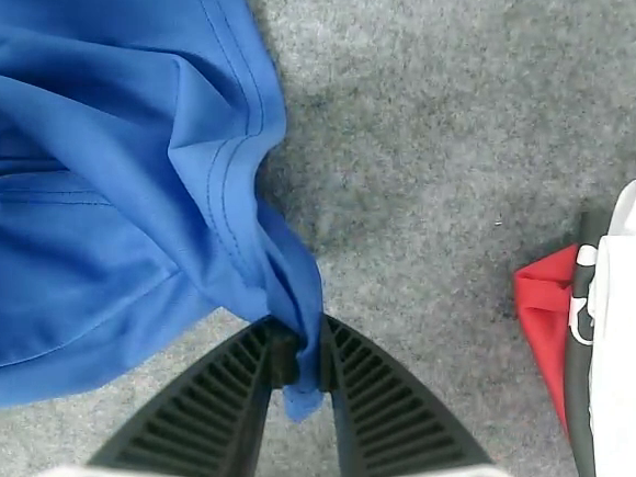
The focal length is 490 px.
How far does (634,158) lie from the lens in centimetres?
24.2

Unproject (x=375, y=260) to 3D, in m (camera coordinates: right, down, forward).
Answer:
(0.028, 0.011, 0.243)

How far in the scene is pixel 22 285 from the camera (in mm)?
211

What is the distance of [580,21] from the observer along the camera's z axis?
232mm

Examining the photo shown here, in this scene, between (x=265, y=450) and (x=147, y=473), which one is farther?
(x=265, y=450)

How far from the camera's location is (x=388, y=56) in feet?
0.755

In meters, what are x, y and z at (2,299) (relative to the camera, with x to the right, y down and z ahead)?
(-0.130, 0.025, 0.210)

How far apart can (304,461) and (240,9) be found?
0.739ft

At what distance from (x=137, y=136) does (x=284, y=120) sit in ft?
0.194

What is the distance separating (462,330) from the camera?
0.823ft

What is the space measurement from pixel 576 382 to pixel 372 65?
0.178m

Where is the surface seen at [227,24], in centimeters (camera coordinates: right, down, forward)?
(-3.7, -8.7, 20.5)

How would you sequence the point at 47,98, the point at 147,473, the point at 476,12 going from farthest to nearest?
the point at 476,12 > the point at 47,98 > the point at 147,473

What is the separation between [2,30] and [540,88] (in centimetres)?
23.3

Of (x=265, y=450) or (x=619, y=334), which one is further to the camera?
(x=265, y=450)

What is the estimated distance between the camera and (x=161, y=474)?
0.261ft

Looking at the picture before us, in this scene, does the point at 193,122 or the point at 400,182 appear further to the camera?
the point at 400,182

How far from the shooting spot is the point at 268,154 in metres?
0.234

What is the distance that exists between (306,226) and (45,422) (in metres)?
0.176

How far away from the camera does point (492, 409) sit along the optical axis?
0.851ft

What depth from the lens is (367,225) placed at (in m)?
0.240

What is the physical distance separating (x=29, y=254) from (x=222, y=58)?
0.375ft

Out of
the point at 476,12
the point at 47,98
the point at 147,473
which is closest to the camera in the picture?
the point at 147,473
